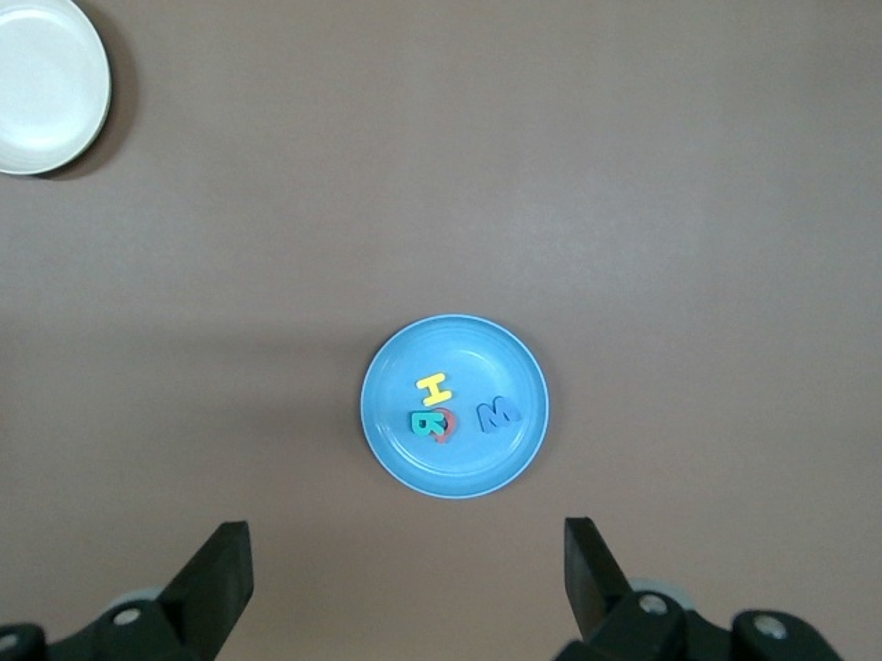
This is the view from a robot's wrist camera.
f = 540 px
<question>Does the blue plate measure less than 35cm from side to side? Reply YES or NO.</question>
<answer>YES</answer>
